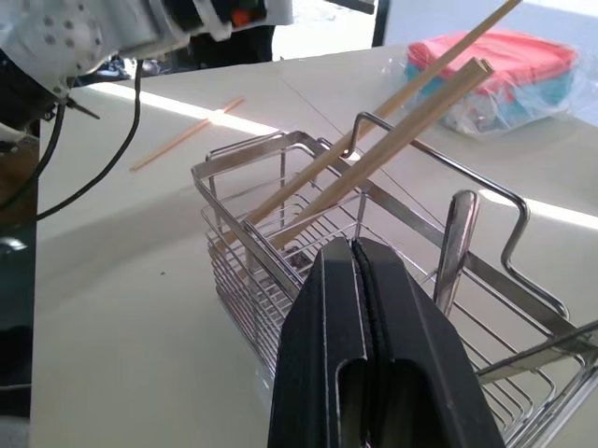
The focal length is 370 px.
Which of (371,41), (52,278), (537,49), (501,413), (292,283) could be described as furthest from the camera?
(371,41)

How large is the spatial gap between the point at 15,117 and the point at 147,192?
6.98 inches

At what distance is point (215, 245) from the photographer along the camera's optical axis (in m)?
0.26

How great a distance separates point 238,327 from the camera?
0.30 metres

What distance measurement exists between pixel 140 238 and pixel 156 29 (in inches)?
8.13

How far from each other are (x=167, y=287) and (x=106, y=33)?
0.20 m

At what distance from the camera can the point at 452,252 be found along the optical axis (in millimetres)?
163

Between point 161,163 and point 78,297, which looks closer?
point 78,297

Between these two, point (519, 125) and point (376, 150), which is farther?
point (519, 125)

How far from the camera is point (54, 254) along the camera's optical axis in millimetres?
352

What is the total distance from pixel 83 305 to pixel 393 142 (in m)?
0.28

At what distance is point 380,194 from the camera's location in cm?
21.4

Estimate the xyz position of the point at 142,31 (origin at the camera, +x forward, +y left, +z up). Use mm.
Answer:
(235, 99, 124)

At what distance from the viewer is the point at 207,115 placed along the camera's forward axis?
56.6 centimetres

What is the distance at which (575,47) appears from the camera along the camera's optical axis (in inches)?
25.38

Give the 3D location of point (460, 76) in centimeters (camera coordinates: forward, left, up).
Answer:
(17.3, -7.9, 7.0)

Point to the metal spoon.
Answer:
(451,244)

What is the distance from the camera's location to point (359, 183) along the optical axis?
0.22 m
